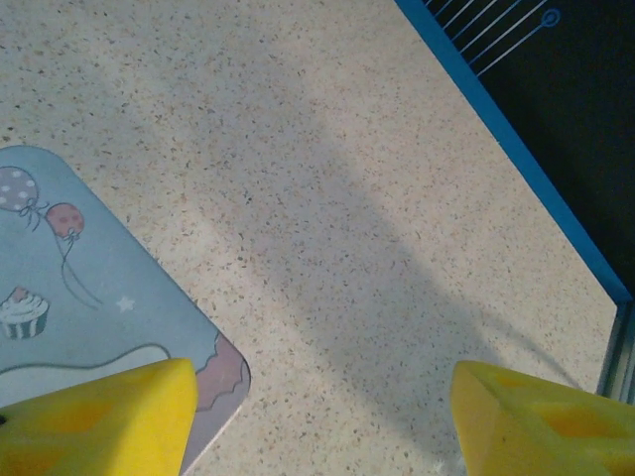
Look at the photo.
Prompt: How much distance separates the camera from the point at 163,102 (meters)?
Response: 0.256 meters

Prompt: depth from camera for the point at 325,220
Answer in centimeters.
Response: 29.1 centimeters

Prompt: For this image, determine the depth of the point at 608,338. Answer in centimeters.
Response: 43.4 centimeters

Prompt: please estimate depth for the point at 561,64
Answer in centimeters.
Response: 43.1 centimeters

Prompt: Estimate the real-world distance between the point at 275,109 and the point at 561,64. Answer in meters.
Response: 0.347 meters

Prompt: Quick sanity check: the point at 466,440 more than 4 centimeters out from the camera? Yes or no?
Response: yes

